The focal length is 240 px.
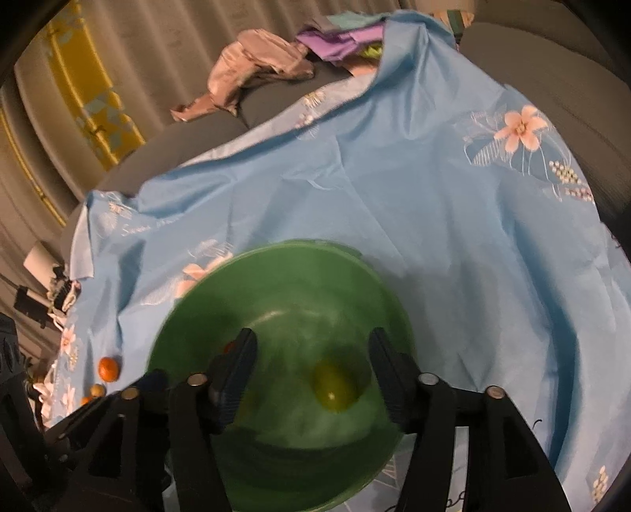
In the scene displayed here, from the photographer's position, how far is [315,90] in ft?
1.387

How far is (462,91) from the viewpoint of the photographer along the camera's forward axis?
32.4cm

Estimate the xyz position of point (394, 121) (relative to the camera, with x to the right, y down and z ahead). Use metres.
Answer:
(0.159, -0.299, 0.403)

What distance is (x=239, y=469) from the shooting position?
138mm

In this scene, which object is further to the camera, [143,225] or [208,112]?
[143,225]

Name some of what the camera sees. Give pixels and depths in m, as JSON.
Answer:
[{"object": "yellow-green lemon", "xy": [334, 387], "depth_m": 0.172}]

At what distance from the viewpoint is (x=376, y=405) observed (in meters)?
0.163

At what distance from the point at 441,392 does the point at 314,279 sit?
155mm

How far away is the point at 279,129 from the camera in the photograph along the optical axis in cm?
43.7

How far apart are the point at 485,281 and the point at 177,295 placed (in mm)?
365

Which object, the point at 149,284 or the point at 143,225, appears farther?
the point at 143,225

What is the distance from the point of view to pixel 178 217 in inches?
20.24

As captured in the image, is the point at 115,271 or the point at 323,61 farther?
the point at 323,61

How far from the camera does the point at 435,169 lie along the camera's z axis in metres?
0.325

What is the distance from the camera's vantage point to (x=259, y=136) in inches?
17.36

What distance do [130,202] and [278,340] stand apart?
0.526 m

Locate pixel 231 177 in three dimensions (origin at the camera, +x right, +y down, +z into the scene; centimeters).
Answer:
(-19.2, -21.3, 51.0)

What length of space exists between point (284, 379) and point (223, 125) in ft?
1.763
